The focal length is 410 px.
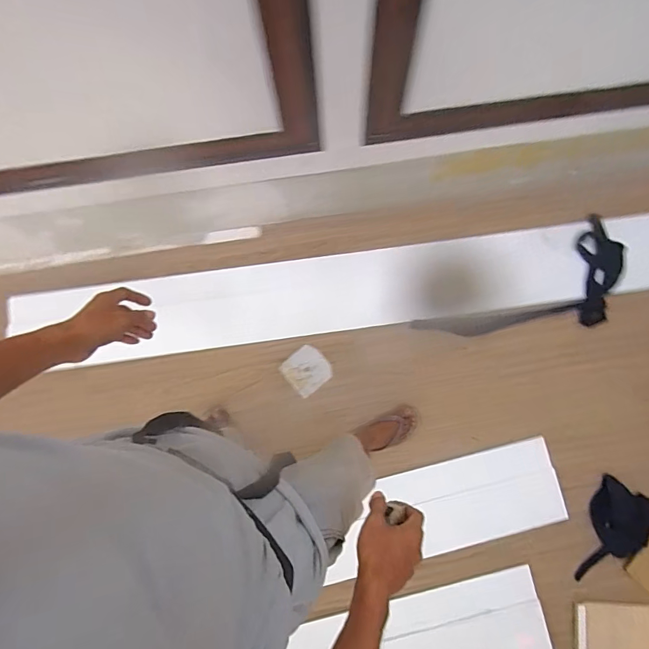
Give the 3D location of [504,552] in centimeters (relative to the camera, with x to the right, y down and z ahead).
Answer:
(56.7, 71.6, 123.1)

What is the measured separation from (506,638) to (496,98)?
1531mm

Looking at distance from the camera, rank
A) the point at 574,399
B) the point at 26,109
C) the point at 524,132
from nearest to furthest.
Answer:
the point at 26,109 → the point at 524,132 → the point at 574,399

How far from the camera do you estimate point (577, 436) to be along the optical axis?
1.30 meters

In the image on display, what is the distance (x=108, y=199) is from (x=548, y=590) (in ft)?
5.78

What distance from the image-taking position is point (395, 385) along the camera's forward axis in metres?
1.37

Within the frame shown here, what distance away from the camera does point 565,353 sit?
136.4 centimetres

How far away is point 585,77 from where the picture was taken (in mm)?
994

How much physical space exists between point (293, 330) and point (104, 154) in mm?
715

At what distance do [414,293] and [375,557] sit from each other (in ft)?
3.55

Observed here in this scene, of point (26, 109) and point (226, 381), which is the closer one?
point (26, 109)

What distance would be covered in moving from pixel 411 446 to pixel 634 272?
1.04 metres

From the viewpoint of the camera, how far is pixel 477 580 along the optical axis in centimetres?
122.3

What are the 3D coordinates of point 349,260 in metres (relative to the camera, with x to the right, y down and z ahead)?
(0.094, -0.227, 1.473)

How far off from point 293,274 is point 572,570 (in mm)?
1316

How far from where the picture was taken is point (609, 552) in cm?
121.8

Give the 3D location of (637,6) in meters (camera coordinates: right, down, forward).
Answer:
(0.665, -0.673, 0.860)

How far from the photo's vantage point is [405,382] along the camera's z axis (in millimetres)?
1369

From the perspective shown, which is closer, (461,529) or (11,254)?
(461,529)

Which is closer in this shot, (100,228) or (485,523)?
(485,523)

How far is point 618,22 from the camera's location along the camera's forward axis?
0.89 meters

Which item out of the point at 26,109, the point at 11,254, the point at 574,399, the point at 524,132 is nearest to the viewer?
the point at 26,109

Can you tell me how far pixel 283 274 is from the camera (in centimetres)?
146.1
